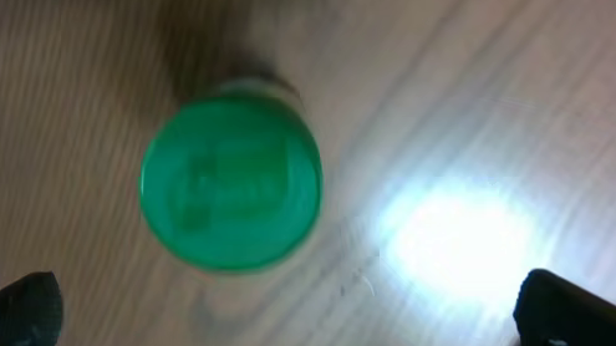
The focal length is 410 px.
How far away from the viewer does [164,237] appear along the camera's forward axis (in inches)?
5.73

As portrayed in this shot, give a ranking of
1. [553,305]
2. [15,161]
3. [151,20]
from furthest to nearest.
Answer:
[15,161] → [151,20] → [553,305]

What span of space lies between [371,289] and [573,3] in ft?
0.621

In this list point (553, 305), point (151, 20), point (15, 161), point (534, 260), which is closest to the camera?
point (553, 305)

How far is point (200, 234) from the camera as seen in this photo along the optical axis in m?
0.145

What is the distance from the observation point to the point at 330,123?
0.218 meters

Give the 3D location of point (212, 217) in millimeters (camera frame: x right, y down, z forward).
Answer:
(-34, 16, 143)

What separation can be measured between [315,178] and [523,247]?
0.168 m

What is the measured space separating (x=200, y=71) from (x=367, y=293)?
16.3 centimetres

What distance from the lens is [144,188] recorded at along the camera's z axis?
14.0 cm

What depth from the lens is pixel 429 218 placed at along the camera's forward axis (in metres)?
0.237

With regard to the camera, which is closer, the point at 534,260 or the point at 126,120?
the point at 126,120

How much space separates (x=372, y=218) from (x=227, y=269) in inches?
4.31

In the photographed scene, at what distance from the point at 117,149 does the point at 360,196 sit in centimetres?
13.8

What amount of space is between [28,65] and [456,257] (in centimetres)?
26.1

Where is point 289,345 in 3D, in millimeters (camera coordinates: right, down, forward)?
(-12, 111, 263)

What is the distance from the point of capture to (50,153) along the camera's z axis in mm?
219

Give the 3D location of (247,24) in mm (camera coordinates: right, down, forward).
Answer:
(-31, -75, 201)

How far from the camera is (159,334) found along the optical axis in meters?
0.258

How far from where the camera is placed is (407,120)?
0.218m

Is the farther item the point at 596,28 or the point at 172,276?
the point at 172,276

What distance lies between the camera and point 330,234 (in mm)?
239

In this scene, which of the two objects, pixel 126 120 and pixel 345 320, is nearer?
pixel 126 120
